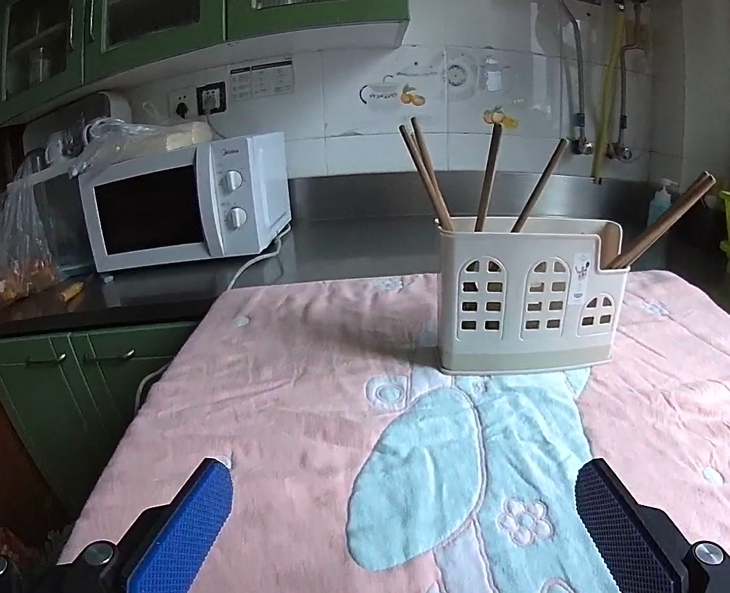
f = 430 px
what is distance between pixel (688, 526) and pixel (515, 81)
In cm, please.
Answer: 113.3 centimetres
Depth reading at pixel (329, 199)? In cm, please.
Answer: 114.9 centimetres
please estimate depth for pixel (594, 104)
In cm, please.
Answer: 102.2 centimetres
